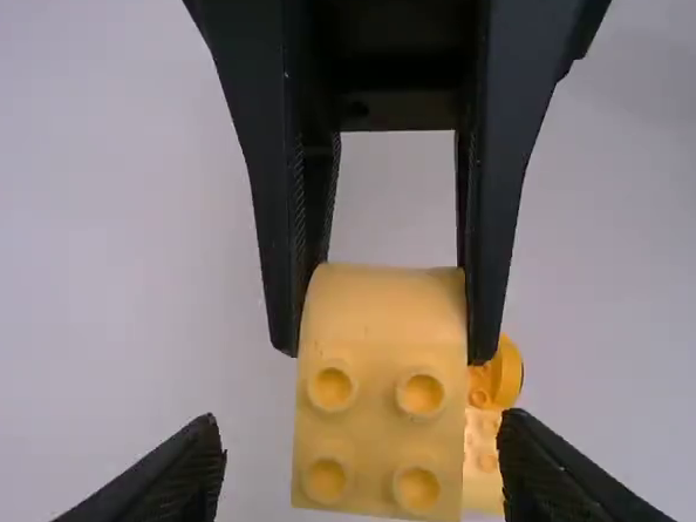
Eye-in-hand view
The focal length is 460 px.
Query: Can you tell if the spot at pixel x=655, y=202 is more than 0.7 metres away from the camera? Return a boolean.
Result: False
